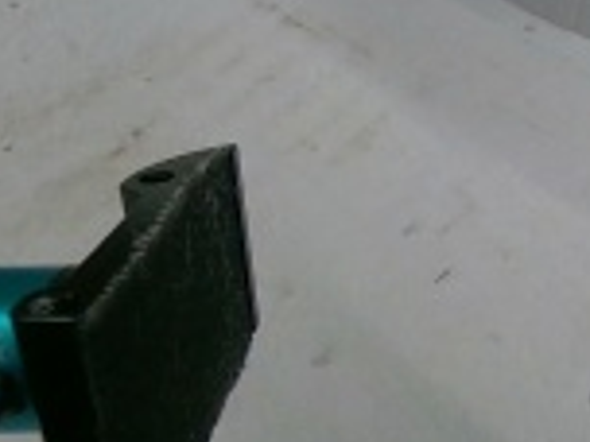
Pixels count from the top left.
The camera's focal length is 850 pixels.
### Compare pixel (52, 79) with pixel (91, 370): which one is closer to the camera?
Pixel (91, 370).

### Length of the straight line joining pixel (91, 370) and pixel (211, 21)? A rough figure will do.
Around 7 in.

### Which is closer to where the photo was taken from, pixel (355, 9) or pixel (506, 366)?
Pixel (506, 366).

